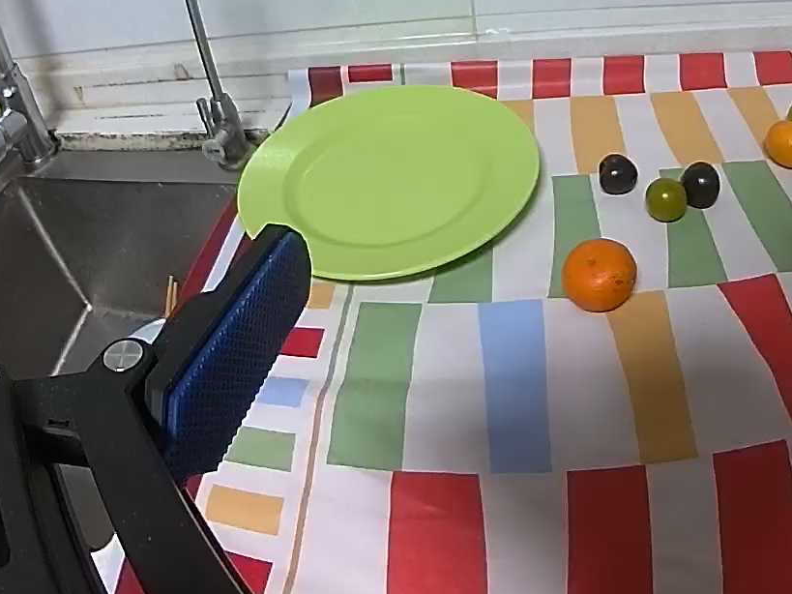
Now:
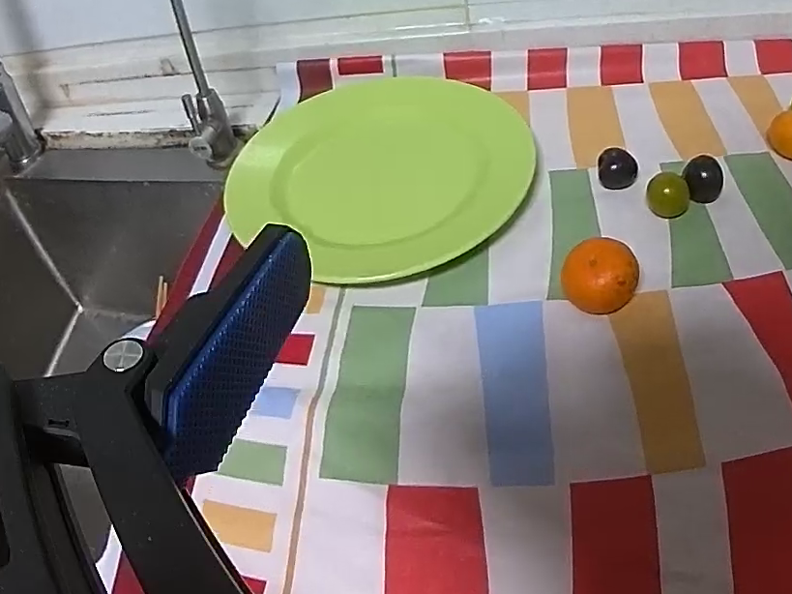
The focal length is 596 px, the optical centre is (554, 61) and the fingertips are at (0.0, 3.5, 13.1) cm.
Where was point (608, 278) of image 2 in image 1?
[606, 277]
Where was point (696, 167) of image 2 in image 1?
[694, 174]
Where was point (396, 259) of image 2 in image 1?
[402, 258]
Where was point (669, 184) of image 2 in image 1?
[668, 189]
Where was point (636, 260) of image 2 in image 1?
[634, 261]
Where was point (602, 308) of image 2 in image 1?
[601, 306]
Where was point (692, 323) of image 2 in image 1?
[688, 322]
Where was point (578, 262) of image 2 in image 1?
[578, 262]
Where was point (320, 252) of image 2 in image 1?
[328, 251]
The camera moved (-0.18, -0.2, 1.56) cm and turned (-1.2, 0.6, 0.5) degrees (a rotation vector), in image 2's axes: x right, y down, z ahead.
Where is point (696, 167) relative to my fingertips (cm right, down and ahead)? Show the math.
Match in image 1: (694, 174)
Lens distortion: small
Without the rotation = (694, 174) rotated by (1.2, -0.6, -0.5) degrees = (688, 160)
Parallax in x = 688 - 696 = -8 px, too small to triangulate
Depth by eye ≈ 37.3 cm
Right of the camera ≈ 9.2 cm
Down from the camera ≈ 6.9 cm
From the fingertips = (right, down, depth) - fingertips = (9.2, 6.9, 37.3) - (0.0, 3.5, 13.1) = (9.2, 3.4, 24.2) cm
Is that point where the fingertips would close? no
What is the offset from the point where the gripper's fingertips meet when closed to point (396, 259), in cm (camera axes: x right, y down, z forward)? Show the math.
Match in image 1: (402, 258)
Lens distortion: large, but it mostly cancels out here
Without the rotation = (402, 258) rotated by (1.2, -0.6, -0.5) degrees = (398, 246)
Parallax in y = 246 - 259 = -13 px
Pixels from centre = 246 - 61 = 185 px
Depth = (focal length × move down - pixels from centre × move ahead) / parallax = (596 × (-0.2) - 185 × 1.56) / (-13) = (-119.2 - 288.6) / (-13) = -407.8 / (-13) = 31.4 cm
Right of the camera ≈ -8.9 cm
Down from the camera ≈ 11.2 cm
From the fingertips = (right, down, depth) - fingertips = (-8.9, 11.2, 31.4) - (0.0, 3.5, 13.1) = (-8.9, 7.7, 18.3) cm
Is that point where the fingertips would close? no
